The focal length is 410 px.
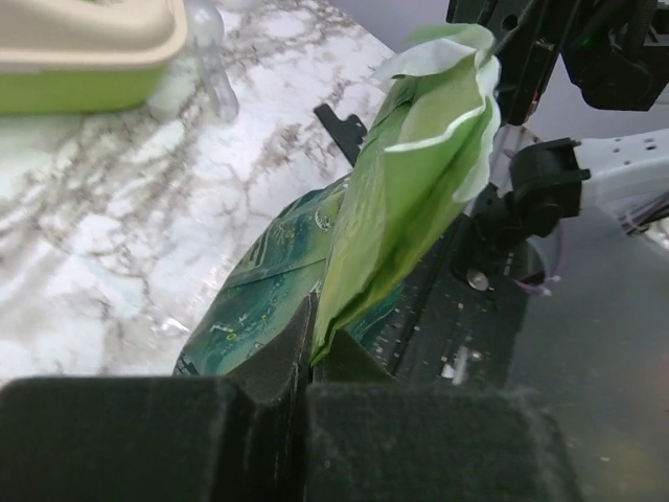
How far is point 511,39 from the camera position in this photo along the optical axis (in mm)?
242

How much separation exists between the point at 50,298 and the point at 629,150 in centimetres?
54.9

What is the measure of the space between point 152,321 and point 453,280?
0.334 m

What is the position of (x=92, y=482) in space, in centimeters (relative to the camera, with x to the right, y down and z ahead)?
(-1.8, 1.6, 2.9)

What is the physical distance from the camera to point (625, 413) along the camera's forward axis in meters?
0.510

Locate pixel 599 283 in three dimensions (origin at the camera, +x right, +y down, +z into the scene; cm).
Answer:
(40.0, 4.2, 61.8)

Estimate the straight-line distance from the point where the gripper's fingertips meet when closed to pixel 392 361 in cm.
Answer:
28.2

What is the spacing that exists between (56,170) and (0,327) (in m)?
0.144

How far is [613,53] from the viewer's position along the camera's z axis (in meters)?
0.297

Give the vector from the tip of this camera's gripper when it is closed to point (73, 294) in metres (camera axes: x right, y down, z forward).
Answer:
(-0.200, 0.011, 0.167)

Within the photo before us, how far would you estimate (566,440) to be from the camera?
1.472 ft

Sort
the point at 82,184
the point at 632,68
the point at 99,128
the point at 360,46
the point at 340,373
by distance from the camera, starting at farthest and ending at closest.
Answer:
the point at 360,46 > the point at 99,128 > the point at 82,184 > the point at 632,68 > the point at 340,373

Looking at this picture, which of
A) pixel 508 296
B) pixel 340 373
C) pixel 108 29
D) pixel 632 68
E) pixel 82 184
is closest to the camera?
pixel 340 373

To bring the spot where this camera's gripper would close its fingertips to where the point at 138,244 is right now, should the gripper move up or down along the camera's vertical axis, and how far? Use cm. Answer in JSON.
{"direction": "up", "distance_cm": 2.9}

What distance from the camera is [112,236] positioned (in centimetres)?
34.9

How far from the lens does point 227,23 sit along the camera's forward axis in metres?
0.547

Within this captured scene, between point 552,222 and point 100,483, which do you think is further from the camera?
point 552,222

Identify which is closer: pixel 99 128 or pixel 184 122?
pixel 99 128

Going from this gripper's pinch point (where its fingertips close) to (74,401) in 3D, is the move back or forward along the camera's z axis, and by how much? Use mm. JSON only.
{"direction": "back", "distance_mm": 116}

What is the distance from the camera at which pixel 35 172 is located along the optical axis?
0.348 m

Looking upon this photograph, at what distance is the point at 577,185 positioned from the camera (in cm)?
42.1

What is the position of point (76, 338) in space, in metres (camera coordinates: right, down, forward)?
(-0.195, 0.062, 0.303)

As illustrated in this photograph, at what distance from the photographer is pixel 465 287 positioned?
1.628ft

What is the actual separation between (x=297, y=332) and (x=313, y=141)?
16.99 inches

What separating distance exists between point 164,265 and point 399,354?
0.242 metres

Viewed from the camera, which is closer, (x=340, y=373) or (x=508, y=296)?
(x=340, y=373)

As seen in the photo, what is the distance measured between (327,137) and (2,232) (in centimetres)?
35.0
